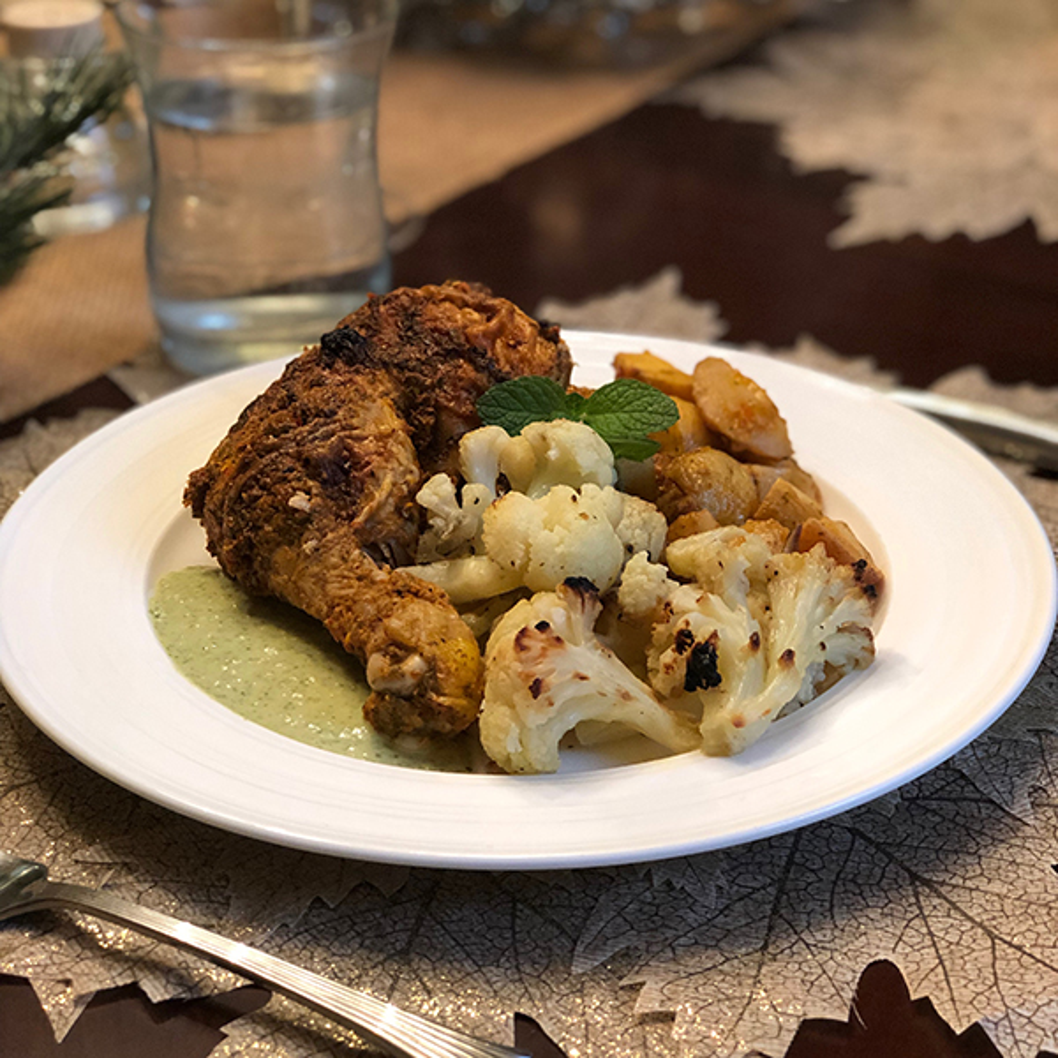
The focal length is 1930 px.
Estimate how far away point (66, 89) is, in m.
0.704
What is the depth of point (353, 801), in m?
0.429
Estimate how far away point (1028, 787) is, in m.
0.474
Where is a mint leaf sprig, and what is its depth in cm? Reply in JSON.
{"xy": [598, 411], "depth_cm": 52.3}
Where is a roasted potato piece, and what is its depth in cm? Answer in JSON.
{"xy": [739, 411], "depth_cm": 55.3}
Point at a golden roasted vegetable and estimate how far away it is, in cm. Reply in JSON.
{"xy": [706, 485], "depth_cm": 52.6}
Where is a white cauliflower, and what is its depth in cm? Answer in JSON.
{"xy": [755, 632], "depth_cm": 46.8}
